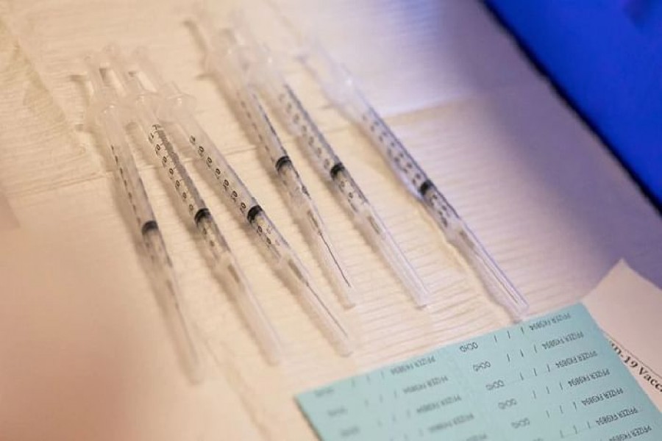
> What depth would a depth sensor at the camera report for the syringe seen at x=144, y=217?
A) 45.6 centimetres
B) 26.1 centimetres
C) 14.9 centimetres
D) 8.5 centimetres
A) 45.6 centimetres
